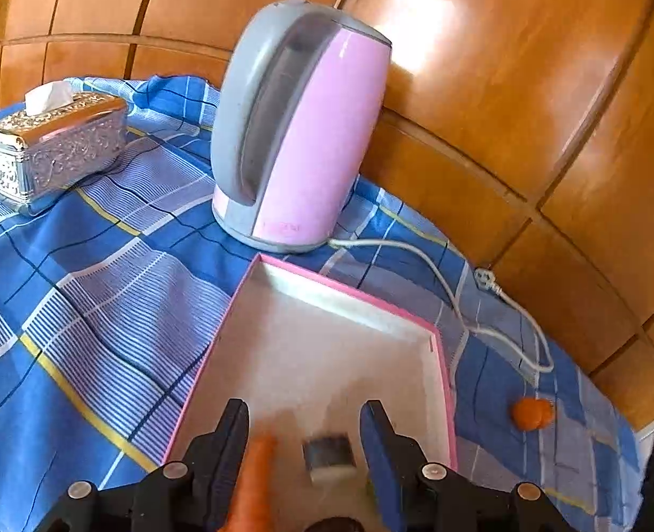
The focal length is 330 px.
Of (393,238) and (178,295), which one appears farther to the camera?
(393,238)

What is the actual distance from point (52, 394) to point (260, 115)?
251mm

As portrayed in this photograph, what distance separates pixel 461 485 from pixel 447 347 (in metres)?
0.287

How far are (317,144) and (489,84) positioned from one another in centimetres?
29.9

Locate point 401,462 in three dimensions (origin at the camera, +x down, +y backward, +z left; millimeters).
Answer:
(51, -75, -21)

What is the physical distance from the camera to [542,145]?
383mm

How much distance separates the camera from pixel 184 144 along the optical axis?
441mm

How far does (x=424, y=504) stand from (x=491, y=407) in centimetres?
30.6

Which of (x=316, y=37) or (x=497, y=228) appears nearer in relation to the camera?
(x=316, y=37)

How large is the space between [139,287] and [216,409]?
12.5 centimetres

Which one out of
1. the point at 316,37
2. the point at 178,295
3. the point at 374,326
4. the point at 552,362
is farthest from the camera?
the point at 552,362

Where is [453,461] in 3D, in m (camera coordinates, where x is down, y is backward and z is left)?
(0.137, -0.196, -0.096)

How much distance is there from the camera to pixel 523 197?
0.433 m

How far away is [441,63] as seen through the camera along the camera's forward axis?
0.377 meters

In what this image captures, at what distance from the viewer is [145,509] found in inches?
1.89

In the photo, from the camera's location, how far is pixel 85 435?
0.433ft

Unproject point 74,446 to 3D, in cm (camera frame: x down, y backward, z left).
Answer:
(9.6, -12.4, 14.3)

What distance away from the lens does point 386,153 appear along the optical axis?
0.468 m

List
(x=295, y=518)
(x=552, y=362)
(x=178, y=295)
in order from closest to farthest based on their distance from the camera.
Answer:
(x=295, y=518) < (x=178, y=295) < (x=552, y=362)

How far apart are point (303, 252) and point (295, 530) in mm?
260

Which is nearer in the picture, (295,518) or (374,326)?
(295,518)

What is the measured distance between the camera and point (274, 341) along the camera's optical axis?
246mm

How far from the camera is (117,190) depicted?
321 millimetres
